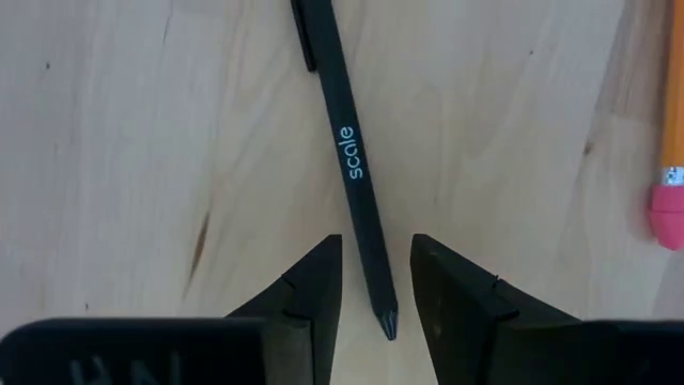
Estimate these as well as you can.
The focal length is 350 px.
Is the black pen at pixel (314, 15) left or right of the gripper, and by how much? left 2.1 centimetres
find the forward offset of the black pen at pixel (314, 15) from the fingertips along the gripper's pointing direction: 3.7 centimetres
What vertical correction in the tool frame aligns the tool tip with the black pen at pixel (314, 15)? up 7.4 centimetres
